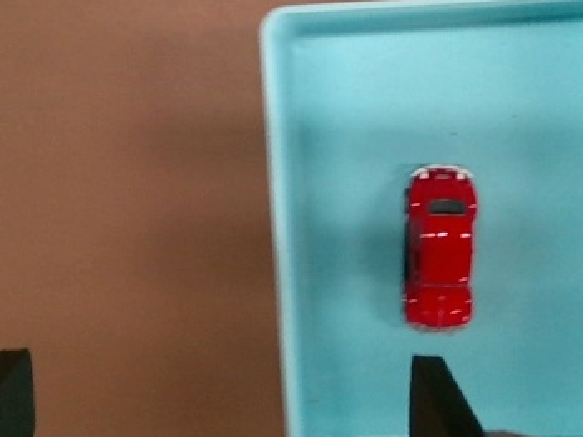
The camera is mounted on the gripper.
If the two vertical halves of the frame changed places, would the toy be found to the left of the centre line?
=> Yes
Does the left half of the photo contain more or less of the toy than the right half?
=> Less
